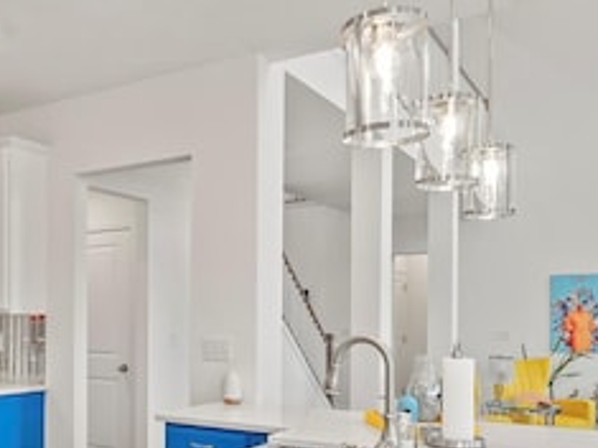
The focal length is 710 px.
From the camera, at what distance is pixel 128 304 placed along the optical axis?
5.34 m

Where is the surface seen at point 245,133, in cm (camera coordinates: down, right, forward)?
(-46, -31, 387)

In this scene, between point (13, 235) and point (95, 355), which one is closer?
point (13, 235)

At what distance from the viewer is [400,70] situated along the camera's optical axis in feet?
5.95

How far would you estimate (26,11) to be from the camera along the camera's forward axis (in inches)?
125

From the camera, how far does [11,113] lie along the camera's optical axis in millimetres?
4643

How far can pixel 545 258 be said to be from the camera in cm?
869

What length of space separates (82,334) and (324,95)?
220cm

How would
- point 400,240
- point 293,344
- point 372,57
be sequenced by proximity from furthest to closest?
point 400,240
point 293,344
point 372,57

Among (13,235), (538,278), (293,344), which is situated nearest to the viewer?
(13,235)

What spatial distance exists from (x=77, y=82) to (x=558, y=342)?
6.29 metres

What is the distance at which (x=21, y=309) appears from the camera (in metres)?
4.23

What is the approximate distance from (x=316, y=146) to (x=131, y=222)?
1.80m

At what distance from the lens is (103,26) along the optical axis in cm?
340

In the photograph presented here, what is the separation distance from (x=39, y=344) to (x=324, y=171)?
12.5 feet

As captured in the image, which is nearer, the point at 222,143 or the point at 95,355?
the point at 222,143

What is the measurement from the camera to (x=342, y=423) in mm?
2986

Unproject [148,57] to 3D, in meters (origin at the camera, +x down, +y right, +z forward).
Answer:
(-0.87, -0.82, 3.84)

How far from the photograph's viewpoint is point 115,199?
17.7 ft

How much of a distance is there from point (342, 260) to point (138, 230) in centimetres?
552

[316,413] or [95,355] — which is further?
[95,355]

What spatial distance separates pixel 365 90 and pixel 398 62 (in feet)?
0.30

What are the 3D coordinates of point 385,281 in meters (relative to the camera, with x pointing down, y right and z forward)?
(0.40, 0.53, 4.98)
